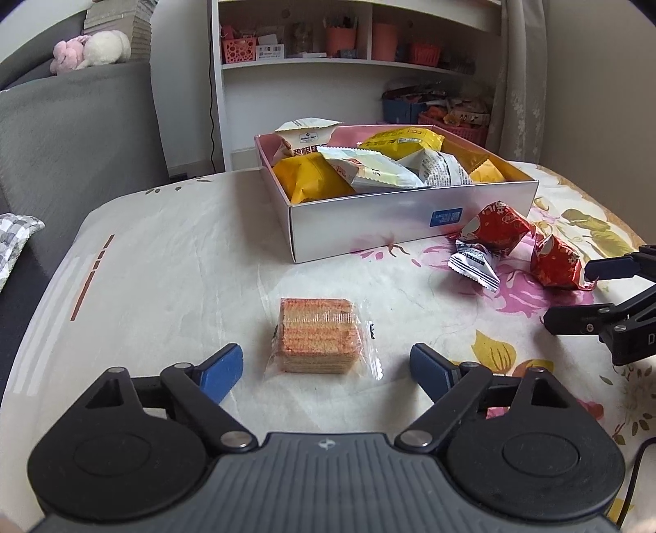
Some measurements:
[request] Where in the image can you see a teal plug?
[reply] I don't see a teal plug.
[request] Where in the image can you see any box?
[reply] x=410, y=222
